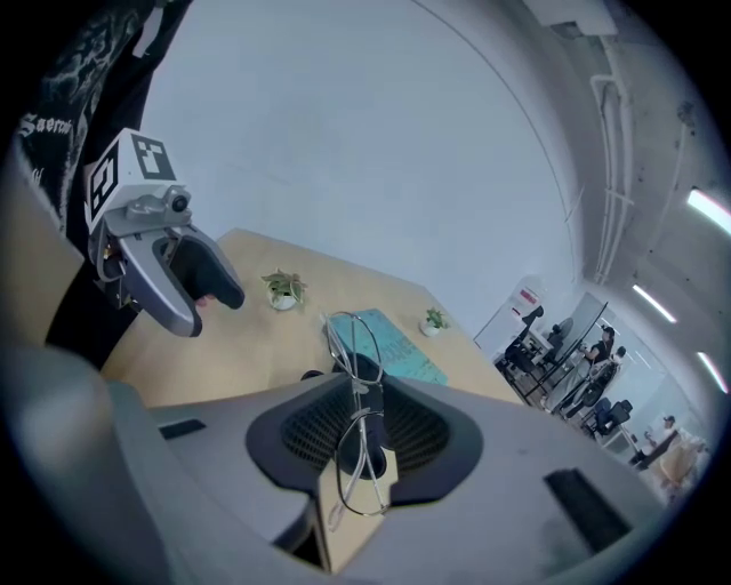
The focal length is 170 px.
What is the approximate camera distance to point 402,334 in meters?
0.417

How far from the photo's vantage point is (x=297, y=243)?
0.744 meters

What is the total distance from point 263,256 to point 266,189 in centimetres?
32.6

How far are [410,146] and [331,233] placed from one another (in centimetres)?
54.4

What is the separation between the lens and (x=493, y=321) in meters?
1.666

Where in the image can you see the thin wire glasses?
[362,411]

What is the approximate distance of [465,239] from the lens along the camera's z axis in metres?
0.995

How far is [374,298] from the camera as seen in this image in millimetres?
594

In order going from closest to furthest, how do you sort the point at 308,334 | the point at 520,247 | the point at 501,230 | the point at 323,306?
1. the point at 308,334
2. the point at 323,306
3. the point at 501,230
4. the point at 520,247

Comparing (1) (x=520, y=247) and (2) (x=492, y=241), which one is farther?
(1) (x=520, y=247)

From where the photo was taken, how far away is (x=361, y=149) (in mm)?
601

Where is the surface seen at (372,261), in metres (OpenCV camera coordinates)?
(0.037, -0.146, 0.904)

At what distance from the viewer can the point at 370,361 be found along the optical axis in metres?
0.266

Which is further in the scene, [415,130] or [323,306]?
[415,130]

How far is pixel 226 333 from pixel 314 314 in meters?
0.190

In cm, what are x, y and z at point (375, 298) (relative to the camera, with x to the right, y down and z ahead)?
(3.2, 3.6, 59.7)

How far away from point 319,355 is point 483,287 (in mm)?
1517

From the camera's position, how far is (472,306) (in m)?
1.425
